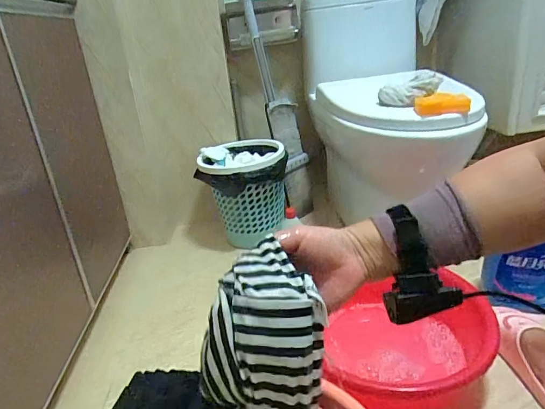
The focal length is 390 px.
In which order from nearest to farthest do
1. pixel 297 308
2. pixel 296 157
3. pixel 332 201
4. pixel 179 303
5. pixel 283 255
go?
pixel 297 308 → pixel 283 255 → pixel 179 303 → pixel 296 157 → pixel 332 201

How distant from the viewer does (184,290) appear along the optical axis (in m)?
1.097

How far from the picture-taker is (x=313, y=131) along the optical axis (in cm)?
126.1

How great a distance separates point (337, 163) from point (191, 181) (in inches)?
19.30

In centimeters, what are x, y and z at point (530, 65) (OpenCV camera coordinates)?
(66.4, -36.0, 105.2)

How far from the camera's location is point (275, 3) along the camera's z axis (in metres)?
1.228

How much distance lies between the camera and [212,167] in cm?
108.6

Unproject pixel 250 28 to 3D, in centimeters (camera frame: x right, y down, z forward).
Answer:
(-7.3, -58.9, 128.3)

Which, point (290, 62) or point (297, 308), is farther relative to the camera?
point (290, 62)

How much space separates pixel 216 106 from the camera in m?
1.288

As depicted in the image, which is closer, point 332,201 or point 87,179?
point 87,179

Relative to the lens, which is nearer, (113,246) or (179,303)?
(179,303)

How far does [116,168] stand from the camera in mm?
1193

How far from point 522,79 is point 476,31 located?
0.264 metres

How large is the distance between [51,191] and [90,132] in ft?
0.970

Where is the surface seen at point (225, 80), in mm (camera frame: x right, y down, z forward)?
(-157, -412, 1277)

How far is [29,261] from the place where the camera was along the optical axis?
2.883ft

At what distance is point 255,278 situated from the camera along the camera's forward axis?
1.169 ft

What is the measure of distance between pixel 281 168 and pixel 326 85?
0.292 metres

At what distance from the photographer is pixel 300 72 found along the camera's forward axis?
145.9 cm

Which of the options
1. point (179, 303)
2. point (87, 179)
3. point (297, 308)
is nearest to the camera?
point (297, 308)

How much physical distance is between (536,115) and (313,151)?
61.5 centimetres

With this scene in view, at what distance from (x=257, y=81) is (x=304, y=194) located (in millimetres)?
514
